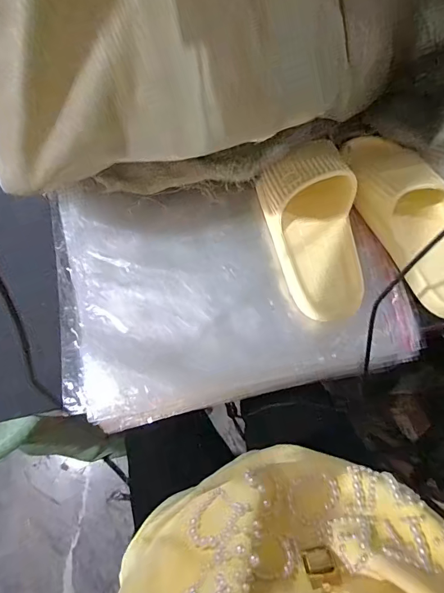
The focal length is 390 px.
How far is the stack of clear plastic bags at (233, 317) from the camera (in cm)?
48.4
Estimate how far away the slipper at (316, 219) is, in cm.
47.1
